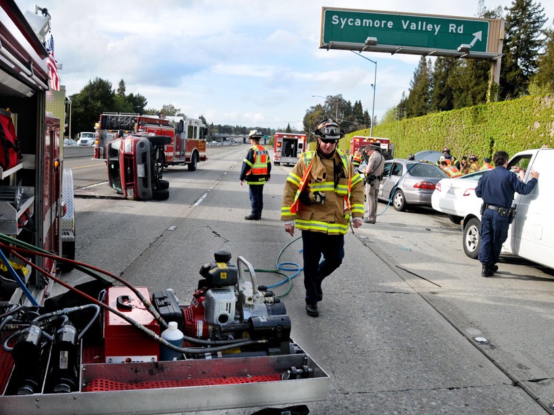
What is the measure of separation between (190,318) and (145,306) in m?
0.43

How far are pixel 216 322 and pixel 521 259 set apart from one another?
24.0ft

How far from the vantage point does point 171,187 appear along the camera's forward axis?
19.5 metres

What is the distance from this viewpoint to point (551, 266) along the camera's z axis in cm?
709

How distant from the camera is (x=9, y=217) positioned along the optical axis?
396 centimetres

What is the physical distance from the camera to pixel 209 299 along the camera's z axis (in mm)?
3820

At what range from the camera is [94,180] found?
1975 cm

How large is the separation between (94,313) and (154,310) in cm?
43

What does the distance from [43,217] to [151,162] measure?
32.0ft

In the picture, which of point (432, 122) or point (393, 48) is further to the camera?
point (432, 122)

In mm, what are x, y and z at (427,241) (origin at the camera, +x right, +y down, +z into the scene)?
(3032, 682, 10722)

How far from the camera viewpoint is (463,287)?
7200 mm

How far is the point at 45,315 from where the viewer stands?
11.3 feet

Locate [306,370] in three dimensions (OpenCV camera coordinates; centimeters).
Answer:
(18, 102, 331)

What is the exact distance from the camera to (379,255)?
9.09 meters

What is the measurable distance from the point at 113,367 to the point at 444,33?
76.6 feet

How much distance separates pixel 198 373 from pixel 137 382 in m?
0.37

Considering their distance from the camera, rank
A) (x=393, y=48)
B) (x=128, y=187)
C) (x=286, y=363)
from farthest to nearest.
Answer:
1. (x=393, y=48)
2. (x=128, y=187)
3. (x=286, y=363)

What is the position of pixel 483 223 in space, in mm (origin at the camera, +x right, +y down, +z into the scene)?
(3059, 240, 7898)

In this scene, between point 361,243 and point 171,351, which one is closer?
point 171,351

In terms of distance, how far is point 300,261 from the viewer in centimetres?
825

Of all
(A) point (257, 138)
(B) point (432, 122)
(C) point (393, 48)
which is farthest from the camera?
(B) point (432, 122)

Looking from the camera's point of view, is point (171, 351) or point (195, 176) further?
point (195, 176)
